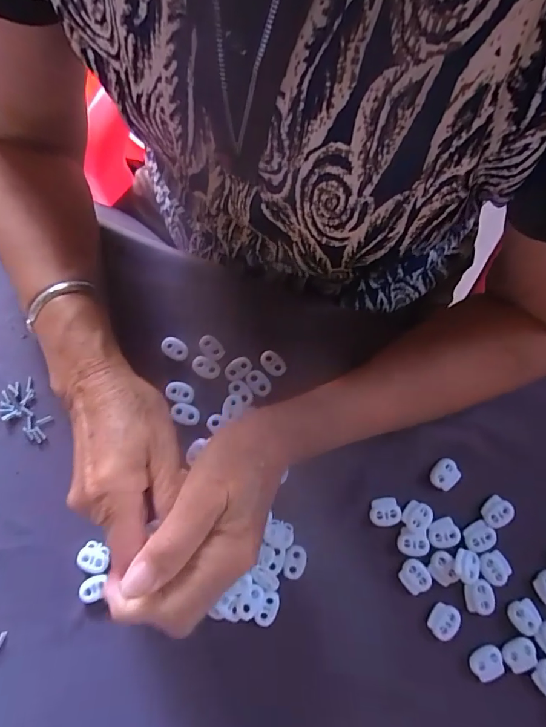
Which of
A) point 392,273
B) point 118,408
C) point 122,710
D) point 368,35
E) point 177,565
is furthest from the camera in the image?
point 392,273

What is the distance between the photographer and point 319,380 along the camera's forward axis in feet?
1.509

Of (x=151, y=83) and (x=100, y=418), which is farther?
(x=100, y=418)

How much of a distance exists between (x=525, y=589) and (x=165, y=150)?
39.2cm

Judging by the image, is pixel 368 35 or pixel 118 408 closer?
pixel 368 35

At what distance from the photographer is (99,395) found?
0.879 feet

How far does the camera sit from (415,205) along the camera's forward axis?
22.6 centimetres

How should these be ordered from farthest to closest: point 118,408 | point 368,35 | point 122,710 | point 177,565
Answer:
point 122,710 → point 118,408 → point 177,565 → point 368,35

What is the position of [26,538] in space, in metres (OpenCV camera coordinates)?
(-0.182, 0.130, 0.321)

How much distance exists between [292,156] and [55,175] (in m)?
0.199

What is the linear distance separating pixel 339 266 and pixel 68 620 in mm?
317

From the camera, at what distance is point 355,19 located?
0.159 m

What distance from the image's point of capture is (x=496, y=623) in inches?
11.93

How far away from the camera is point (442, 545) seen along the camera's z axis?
31.4cm

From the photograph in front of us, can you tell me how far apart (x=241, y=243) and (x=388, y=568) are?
268mm

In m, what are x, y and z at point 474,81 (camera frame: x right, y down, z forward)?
(0.076, -0.107, 0.165)

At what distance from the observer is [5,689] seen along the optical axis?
0.986ft

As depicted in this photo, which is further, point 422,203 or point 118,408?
point 118,408

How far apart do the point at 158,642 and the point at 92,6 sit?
38.3 cm

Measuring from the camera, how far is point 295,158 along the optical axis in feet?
0.721

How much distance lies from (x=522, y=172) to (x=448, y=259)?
229mm

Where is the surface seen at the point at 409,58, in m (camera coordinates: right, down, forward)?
(0.051, -0.114, 0.162)

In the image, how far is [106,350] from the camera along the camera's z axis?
0.283 m
